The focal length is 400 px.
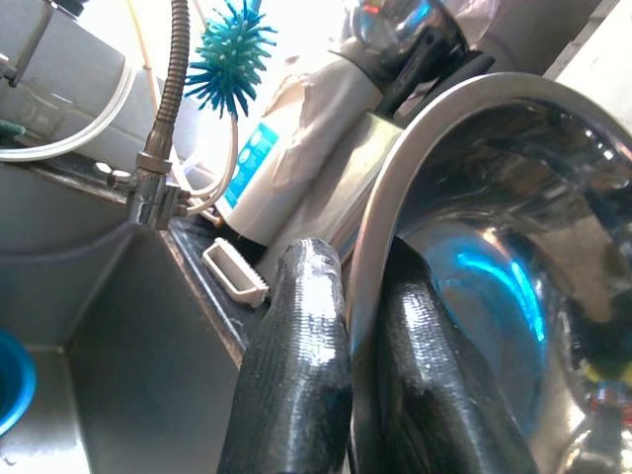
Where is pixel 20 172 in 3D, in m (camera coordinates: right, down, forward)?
(-0.277, -0.057, 0.363)

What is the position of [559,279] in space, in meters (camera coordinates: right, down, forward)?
(0.097, 0.018, 0.157)

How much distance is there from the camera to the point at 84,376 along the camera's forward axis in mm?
431

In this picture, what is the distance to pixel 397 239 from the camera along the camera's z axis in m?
0.086

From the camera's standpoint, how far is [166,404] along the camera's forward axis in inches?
13.40

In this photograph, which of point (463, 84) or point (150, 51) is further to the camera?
point (150, 51)

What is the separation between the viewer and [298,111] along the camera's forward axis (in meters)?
0.436

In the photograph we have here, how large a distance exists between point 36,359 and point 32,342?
2.2 centimetres

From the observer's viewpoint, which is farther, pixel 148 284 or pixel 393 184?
pixel 148 284

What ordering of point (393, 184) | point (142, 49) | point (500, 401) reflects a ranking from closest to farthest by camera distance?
point (500, 401), point (393, 184), point (142, 49)

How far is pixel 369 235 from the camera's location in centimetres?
7.5

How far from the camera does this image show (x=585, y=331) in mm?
154

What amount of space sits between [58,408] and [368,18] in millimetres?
539

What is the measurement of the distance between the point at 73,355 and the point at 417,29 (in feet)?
1.735

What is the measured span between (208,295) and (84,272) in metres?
0.194

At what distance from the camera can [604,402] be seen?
5.76 inches

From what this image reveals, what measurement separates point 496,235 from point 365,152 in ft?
0.881

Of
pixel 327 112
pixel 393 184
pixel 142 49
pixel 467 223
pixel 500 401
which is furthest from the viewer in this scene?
pixel 327 112

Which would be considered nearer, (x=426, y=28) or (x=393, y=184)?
(x=393, y=184)

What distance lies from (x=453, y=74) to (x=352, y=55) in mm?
117

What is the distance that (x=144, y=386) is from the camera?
0.365 meters

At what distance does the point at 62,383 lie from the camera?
447 millimetres

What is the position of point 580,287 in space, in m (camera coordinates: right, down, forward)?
(0.104, 0.021, 0.155)
